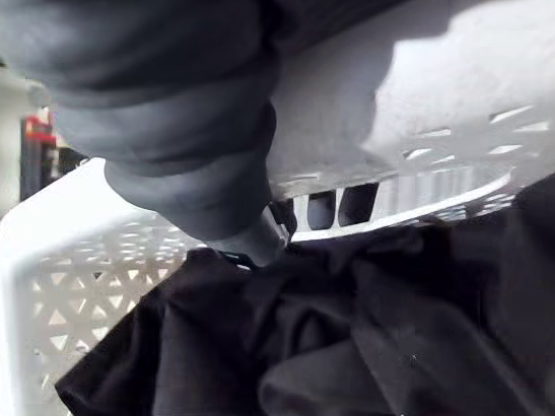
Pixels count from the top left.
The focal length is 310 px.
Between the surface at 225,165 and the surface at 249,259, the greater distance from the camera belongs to the surface at 249,259.
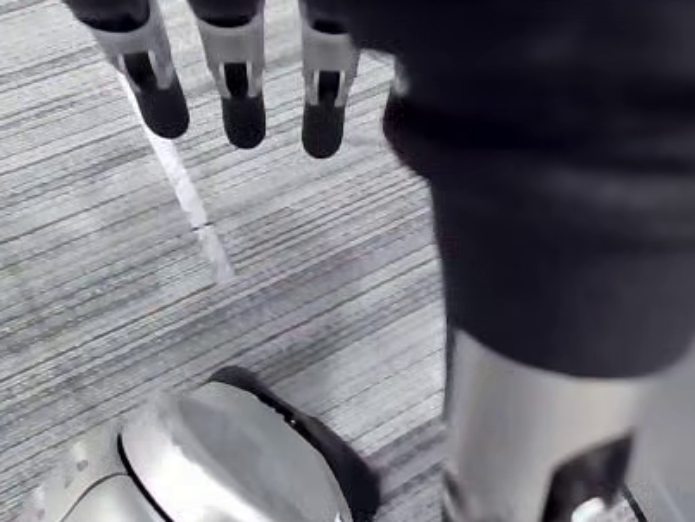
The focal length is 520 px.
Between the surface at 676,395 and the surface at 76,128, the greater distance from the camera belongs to the surface at 76,128.
